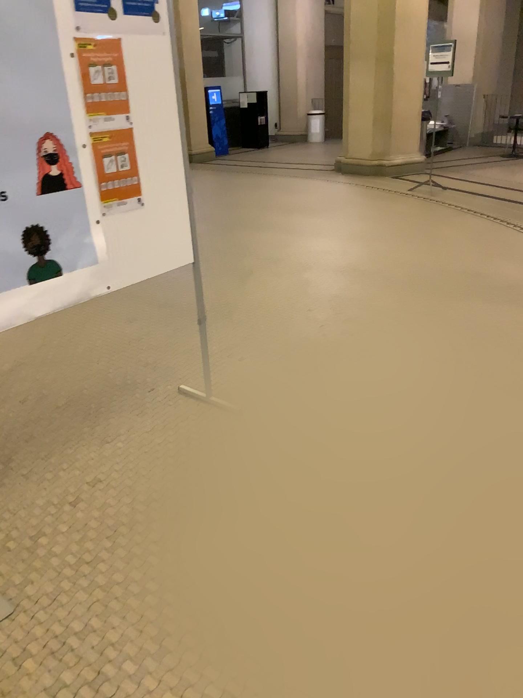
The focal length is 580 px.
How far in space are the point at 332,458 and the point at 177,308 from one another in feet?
6.92

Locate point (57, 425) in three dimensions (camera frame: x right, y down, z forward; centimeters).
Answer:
(-98, 40, 278)

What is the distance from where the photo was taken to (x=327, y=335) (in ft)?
11.9

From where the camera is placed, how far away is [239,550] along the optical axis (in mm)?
1979

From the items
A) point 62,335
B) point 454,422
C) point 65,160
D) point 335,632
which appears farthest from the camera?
point 62,335

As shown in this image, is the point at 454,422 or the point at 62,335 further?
the point at 62,335

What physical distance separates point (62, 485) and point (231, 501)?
2.31ft

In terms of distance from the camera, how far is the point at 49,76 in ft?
6.18

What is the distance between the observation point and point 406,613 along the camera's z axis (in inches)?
67.4

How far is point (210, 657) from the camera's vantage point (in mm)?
1614

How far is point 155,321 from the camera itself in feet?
13.0

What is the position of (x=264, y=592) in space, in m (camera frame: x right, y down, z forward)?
(0.01, 0.78, 1.81)

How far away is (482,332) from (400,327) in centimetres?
49

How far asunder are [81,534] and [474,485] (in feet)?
4.86

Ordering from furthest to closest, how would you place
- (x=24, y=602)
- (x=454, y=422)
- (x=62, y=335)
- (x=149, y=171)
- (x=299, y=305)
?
(x=299, y=305), (x=62, y=335), (x=454, y=422), (x=149, y=171), (x=24, y=602)

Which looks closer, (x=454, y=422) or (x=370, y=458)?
(x=370, y=458)

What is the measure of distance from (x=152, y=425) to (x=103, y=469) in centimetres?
37

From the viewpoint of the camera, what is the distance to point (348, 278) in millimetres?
4570

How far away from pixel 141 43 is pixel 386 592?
2.08 m

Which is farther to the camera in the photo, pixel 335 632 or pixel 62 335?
pixel 62 335

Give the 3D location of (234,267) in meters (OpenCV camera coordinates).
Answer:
(-0.22, -0.63, 4.94)

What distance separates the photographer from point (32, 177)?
190 cm

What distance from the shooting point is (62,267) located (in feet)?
6.72
